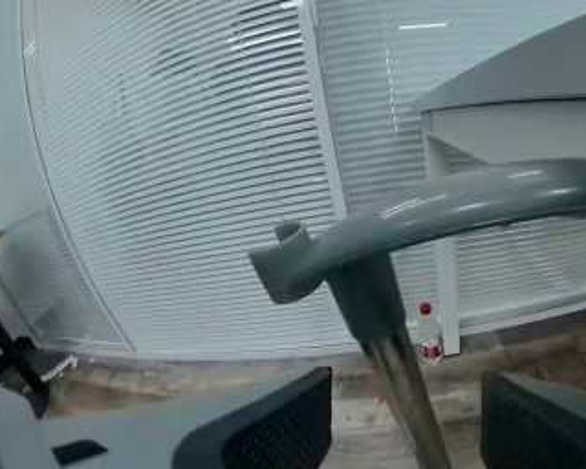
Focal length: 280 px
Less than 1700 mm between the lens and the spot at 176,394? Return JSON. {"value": true}
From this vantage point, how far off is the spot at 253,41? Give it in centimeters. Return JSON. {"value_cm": 63.2}
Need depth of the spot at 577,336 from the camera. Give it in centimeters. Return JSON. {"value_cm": 53.1}
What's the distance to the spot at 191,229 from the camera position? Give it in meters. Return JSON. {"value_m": 0.883}
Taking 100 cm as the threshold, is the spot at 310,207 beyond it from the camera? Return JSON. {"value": false}
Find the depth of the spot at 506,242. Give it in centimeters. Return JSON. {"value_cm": 61.7}
